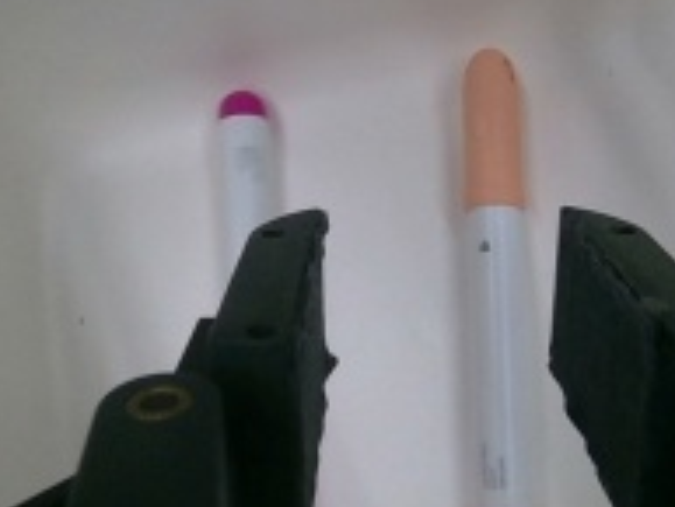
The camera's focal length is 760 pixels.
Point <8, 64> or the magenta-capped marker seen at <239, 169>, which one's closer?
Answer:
Point <8, 64>
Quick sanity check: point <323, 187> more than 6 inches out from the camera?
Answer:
Yes
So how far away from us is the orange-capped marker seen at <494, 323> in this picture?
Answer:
8.3 inches
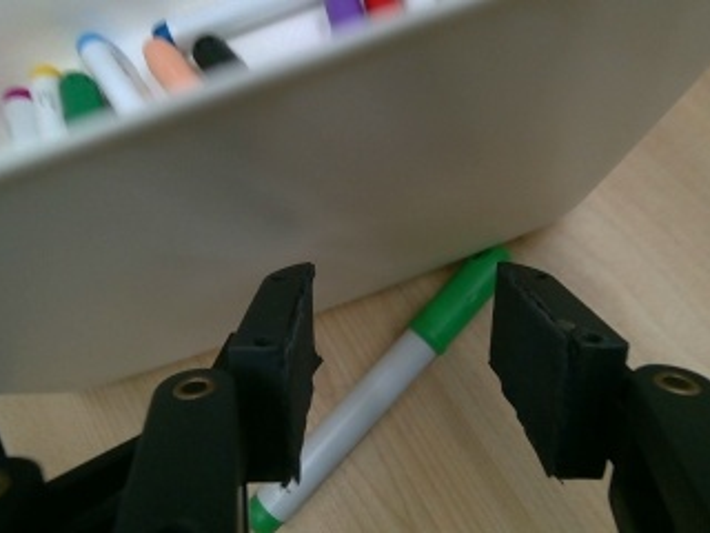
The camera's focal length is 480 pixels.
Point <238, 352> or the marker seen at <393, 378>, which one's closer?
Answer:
Point <238, 352>
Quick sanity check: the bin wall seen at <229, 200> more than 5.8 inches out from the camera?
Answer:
No
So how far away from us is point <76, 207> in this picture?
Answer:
2.6 inches
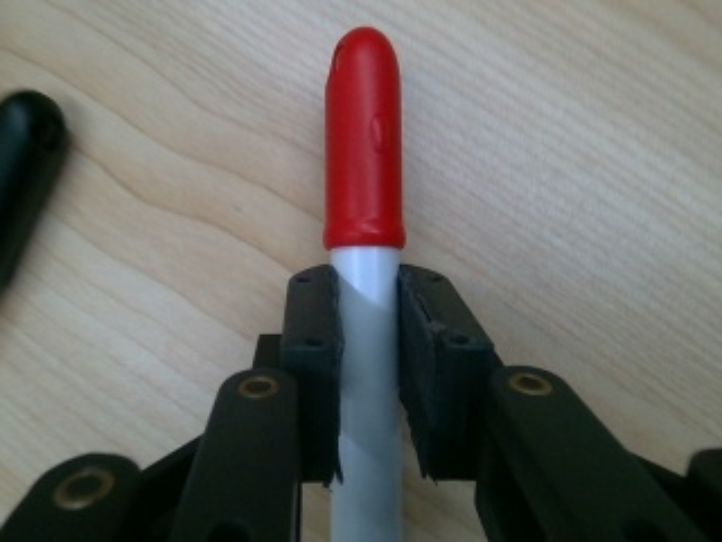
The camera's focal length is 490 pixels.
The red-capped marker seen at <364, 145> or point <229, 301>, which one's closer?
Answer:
The red-capped marker seen at <364, 145>
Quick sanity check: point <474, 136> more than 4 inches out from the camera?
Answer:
Yes
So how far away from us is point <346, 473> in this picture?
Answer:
3.5 inches
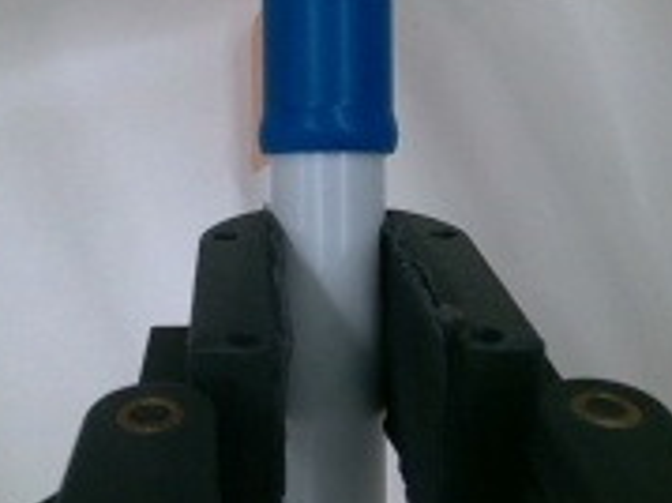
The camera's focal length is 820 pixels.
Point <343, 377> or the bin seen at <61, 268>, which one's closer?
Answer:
Point <343, 377>
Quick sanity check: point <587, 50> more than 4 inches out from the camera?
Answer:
Yes
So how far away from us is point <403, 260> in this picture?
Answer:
3.6 inches
